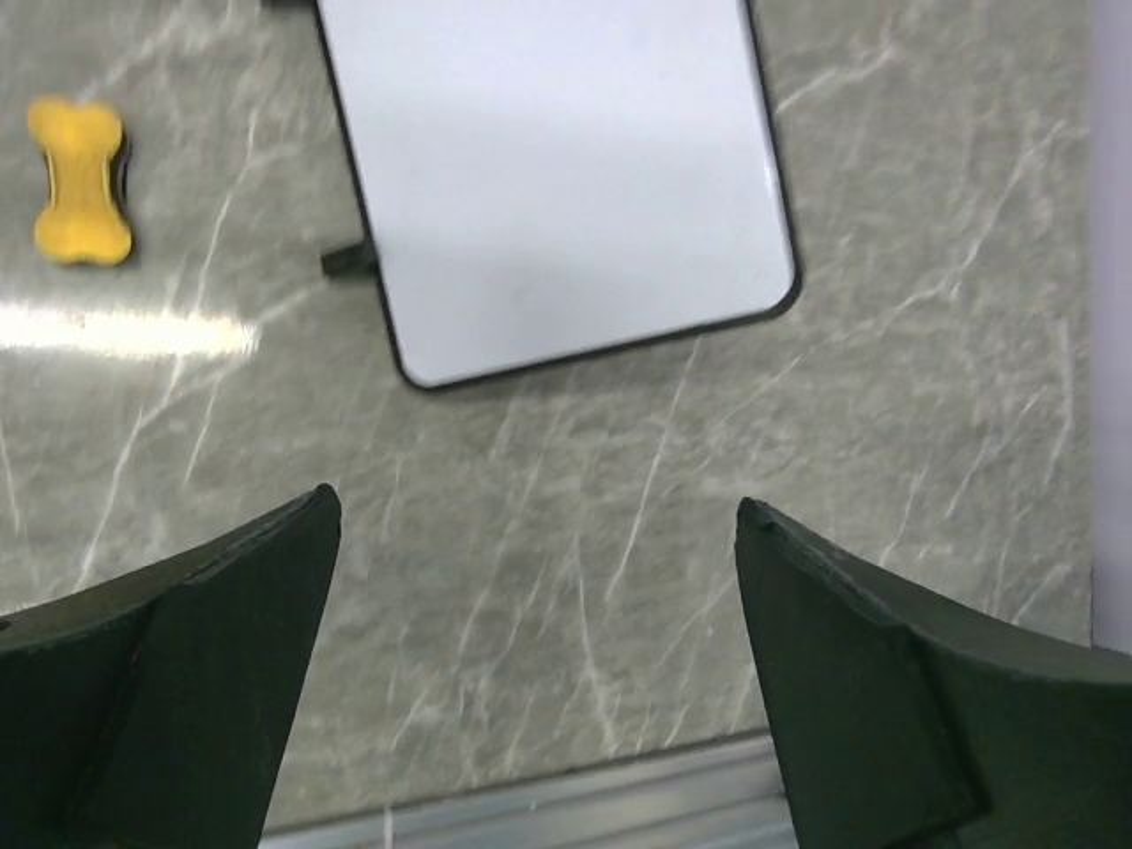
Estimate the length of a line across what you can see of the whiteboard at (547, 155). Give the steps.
True span ≈ 20.6 cm
Edge pixels: (359, 198), (763, 108)
Span in pixels = √((763 − 359)² + (198 − 108)²) = 414 px
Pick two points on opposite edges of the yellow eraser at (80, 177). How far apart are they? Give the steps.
True span ≈ 7.3 cm
Edge pixels: (76, 103), (86, 262)
Span in pixels = √((86 − 76)² + (262 − 103)²) = 159 px
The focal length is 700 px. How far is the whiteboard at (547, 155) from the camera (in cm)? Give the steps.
Depth = focal length × true span / span in pixels = 700 × 20.6 / 414 = 34.8 cm
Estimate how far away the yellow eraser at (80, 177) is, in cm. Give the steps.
Depth = focal length × true span / span in pixels = 700 × 7.3 / 159 = 32.1 cm
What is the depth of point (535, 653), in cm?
42.4
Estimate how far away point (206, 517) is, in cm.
35.4
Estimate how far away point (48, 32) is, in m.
0.328
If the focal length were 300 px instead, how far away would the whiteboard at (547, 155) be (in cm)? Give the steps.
Depth = focal length × true span / span in pixels = 300 × 20.6 / 414 = 14.9 cm
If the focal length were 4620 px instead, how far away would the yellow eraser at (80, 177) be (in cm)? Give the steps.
Depth = focal length × true span / span in pixels = 4620 × 7.3 / 159 = 212.1 cm
